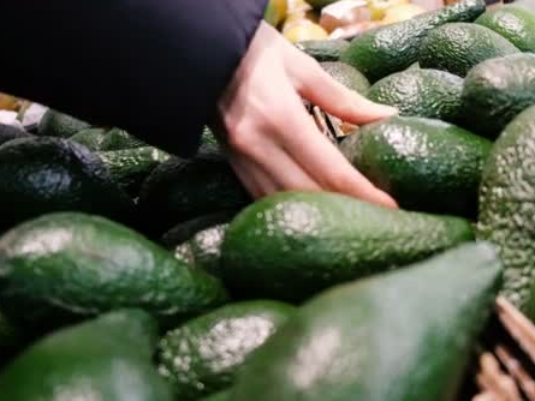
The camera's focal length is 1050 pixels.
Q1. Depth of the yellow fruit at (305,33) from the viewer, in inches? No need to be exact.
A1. Close to 49 inches.

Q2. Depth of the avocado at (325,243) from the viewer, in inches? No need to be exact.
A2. Close to 20 inches.

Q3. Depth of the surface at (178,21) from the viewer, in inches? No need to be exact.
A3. Close to 22 inches.

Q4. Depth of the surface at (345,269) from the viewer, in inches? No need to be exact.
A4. Close to 20 inches.

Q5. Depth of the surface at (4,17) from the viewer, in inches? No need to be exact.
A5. Close to 21 inches.

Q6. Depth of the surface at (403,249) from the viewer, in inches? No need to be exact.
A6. Close to 21 inches.

